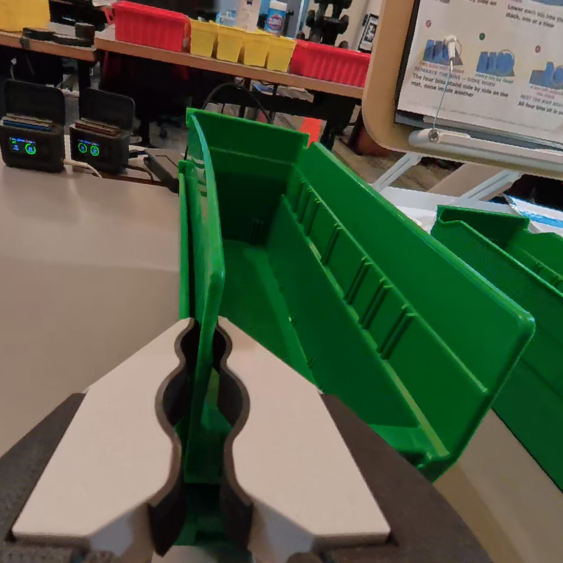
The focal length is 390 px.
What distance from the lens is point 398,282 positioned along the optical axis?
205mm

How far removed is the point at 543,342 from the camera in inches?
12.47

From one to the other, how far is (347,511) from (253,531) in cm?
1.7

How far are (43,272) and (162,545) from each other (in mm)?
337

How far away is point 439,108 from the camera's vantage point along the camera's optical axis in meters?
0.514

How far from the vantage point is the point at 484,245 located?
1.220 feet

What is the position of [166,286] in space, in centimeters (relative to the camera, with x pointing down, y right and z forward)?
(0.7, -11.3, 36.8)

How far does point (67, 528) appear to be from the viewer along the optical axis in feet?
0.173

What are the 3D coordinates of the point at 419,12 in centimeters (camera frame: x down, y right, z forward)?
(-26.4, 12.9, 49.7)

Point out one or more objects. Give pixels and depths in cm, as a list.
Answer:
- top green bin [339, 291]: 24.7 cm
- instruction board [531, 13]: 53.7 cm

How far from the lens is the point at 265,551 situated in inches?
2.53

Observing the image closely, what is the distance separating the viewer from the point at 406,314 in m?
0.188

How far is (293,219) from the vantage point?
13.23 inches
